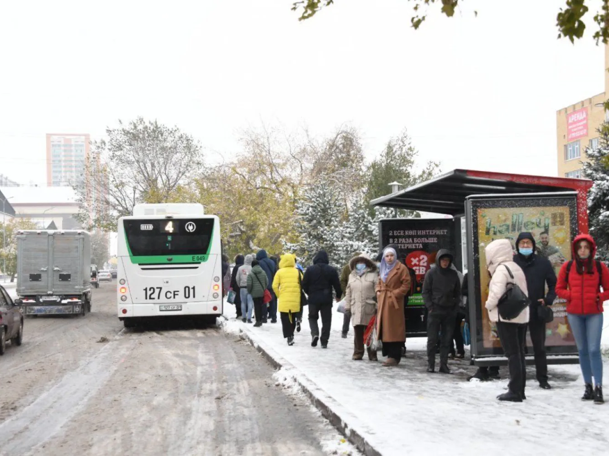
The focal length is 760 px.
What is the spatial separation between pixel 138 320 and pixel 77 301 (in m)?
6.55

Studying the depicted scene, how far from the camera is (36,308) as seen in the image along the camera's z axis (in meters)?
27.0

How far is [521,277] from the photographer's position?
8.27 meters

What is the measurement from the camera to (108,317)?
27.3 m

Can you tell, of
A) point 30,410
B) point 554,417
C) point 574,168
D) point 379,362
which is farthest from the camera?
point 574,168

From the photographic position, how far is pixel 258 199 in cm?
4587

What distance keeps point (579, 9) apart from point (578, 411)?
396 centimetres

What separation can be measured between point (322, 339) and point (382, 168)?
2833cm

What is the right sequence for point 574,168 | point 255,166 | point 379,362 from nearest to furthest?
point 379,362 < point 255,166 < point 574,168

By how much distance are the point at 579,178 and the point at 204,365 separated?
21.7 feet

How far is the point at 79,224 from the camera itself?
60.7 meters

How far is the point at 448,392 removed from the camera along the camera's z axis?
28.8ft

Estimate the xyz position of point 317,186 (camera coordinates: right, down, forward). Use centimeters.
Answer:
(57, -188, 3403)

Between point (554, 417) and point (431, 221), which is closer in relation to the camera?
point (554, 417)

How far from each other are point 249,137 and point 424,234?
3679 centimetres

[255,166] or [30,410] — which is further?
[255,166]

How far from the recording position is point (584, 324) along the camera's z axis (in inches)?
317

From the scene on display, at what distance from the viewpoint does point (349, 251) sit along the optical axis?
2974cm

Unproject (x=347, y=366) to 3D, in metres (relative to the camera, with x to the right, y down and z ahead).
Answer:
(0.65, 2.06, 11.26)

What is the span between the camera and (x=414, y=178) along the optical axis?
48993 mm

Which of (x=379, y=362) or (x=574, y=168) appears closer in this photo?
(x=379, y=362)

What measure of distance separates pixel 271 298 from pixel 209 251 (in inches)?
85.3

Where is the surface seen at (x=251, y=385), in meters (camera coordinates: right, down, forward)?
(-0.72, 2.15, 10.33)
